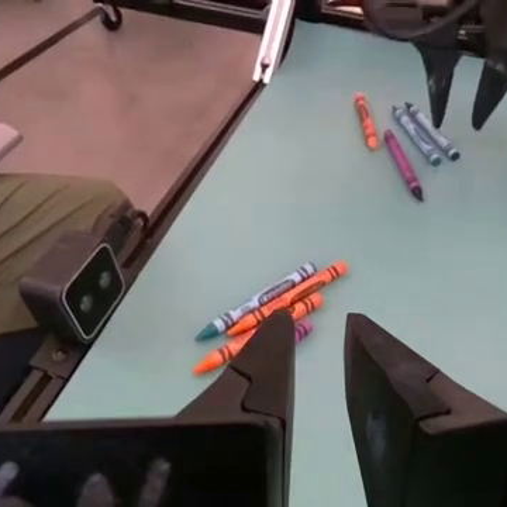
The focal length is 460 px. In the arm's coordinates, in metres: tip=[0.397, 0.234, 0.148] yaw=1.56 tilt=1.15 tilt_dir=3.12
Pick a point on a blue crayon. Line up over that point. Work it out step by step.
Blue crayon: at (299, 275)
Spot straight below the gripper: below the picture
Error right in the picture ≈ 0.006 m
Error up in the picture ≈ 0.137 m
Picture right, in the arm's axes = (cos(yaw), sin(yaw)) = (cos(1.56), sin(1.56)) = (0.011, 1.000)
Picture up, in the arm's axes = (-sin(yaw), cos(yaw)) = (-1.000, 0.011)
Move = error right × picture right + error up × picture up = 0.006 × (0.011, 1.000) + 0.137 × (-1.000, 0.011) = (-0.137, 0.008) m
New position = tip + move = (0.397, 0.234) + (-0.137, 0.008) = (0.260, 0.242) m
Length of the move = √((-0.137)² + 0.008²) = 0.137 m
Lined up before moving (within 0.02 m)? 0.137 ≥ 0.02, so no
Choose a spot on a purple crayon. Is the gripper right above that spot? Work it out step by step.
Purple crayon: at (396, 152)
Spot straight below the gripper: below the picture
Error right in the picture ≈ 0.093 m
Error up in the picture ≈ 0.278 m
Picture right, in the arm's axes = (cos(yaw), sin(yaw)) = (cos(1.56), sin(1.56)) = (0.011, 1.000)
Picture up, in the arm's axes = (-sin(yaw), cos(yaw)) = (-1.000, 0.011)
Move = error right × picture right + error up × picture up = 0.093 × (0.011, 1.000) + 0.278 × (-1.000, 0.011) = (-0.277, 0.096) m
New position = tip + move = (0.397, 0.234) + (-0.277, 0.096) = (0.120, 0.330) m
Length of the move = √((-0.277)² + 0.096²) = 0.293 m
Lined up (within 0.02 m)? 0.293 ≥ 0.02, so no
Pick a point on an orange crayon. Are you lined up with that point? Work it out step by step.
Orange crayon: at (368, 127)
Spot straight below the gripper: below the picture
Error right in the picture ≈ 0.073 m
Error up in the picture ≈ 0.313 m
Picture right, in the arm's axes = (cos(yaw), sin(yaw)) = (cos(1.56), sin(1.56)) = (0.011, 1.000)
Picture up, in the arm's axes = (-sin(yaw), cos(yaw)) = (-1.000, 0.011)
Move = error right × picture right + error up × picture up = 0.073 × (0.011, 1.000) + 0.313 × (-1.000, 0.011) = (-0.312, 0.076) m
New position = tip + move = (0.397, 0.234) + (-0.312, 0.076) = (0.085, 0.310) m
Length of the move = √((-0.312)² + 0.076²) = 0.321 m
Lined up (within 0.02 m)? 0.321 ≥ 0.02, so no
